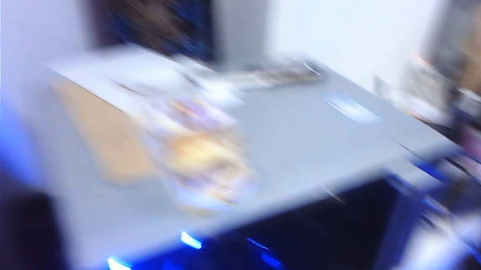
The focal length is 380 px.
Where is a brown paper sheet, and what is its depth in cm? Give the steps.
Pixel: (111, 135)
Edge pixels: (85, 140), (127, 117)
Apparent size = √((127 − 85)² + (140 − 117)²) = 48 px
True size ≈ 5.5 cm
Distance = focal length × true size / apparent size = 380 × 5.5 / 48 = 43.5 cm
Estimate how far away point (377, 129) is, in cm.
49.7
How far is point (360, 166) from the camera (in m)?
0.424
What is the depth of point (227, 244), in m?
0.346
